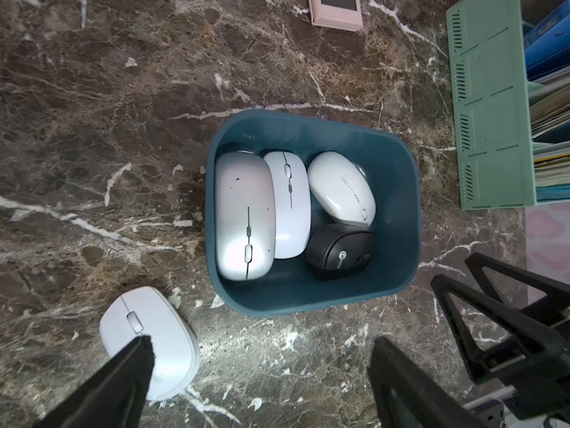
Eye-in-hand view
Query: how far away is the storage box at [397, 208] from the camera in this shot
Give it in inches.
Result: ~12.3 in
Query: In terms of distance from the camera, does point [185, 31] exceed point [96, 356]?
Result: yes
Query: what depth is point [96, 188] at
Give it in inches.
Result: ~7.7 in
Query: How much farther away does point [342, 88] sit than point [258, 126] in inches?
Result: ~4.5 in
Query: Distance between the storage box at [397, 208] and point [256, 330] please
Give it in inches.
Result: ~8.5 in
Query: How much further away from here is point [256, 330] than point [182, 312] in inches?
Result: ~1.4 in
